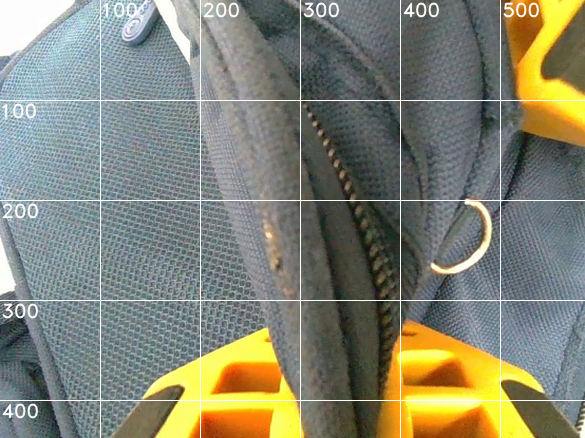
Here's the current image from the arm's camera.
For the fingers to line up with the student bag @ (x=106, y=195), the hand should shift 8.0 centimeters left.
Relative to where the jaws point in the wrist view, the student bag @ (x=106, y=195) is 0.5 centimeters up.
